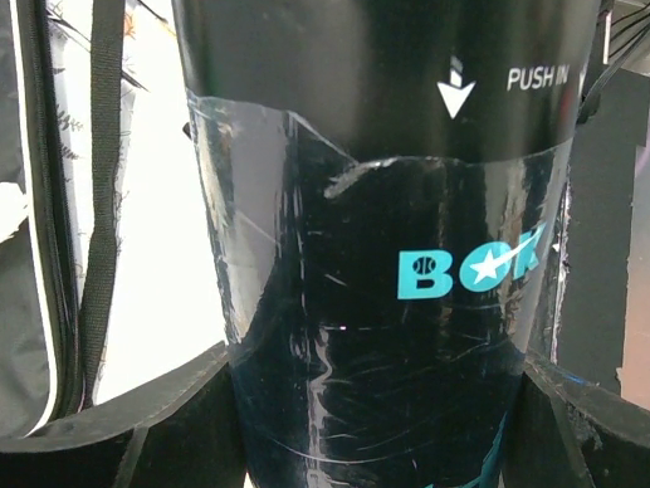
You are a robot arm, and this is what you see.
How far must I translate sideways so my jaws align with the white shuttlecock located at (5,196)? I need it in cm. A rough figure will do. Maybe 22 cm left.
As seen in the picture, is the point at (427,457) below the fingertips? Yes.
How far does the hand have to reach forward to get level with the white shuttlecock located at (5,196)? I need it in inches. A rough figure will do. Still 5 in.
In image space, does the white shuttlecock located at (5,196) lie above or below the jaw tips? The white shuttlecock located at (5,196) appears above the jaw tips in the 2D image.
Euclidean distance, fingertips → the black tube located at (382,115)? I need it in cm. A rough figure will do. Something like 10 cm.
